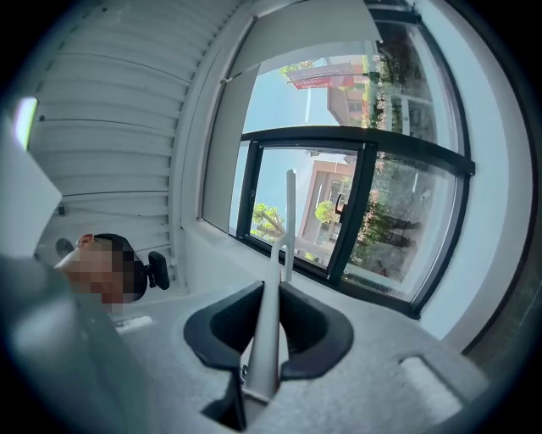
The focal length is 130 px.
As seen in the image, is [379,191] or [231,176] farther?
[231,176]

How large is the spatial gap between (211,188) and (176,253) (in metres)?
0.949

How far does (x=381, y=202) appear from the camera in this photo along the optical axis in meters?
0.578

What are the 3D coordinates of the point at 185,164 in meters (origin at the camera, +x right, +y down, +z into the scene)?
(-0.944, -0.590, 1.175)

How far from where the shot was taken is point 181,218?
1312 millimetres

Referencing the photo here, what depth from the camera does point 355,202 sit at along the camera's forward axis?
0.618 m

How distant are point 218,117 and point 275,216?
1.244 metres

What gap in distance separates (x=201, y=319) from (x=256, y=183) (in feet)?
3.337

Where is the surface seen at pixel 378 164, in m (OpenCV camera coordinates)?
(0.595, -0.303, 0.561)

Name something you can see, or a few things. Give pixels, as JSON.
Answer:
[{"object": "pale shaft", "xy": [268, 339]}, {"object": "glass", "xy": [275, 182]}]

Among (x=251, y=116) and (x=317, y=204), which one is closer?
(x=317, y=204)

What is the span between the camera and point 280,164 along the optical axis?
901 mm

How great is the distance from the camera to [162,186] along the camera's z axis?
3.893 feet

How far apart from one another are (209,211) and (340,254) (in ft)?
4.171

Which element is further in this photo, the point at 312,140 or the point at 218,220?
the point at 218,220

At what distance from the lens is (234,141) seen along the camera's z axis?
0.990 meters

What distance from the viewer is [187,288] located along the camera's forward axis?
1551 mm

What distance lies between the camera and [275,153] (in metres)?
0.917
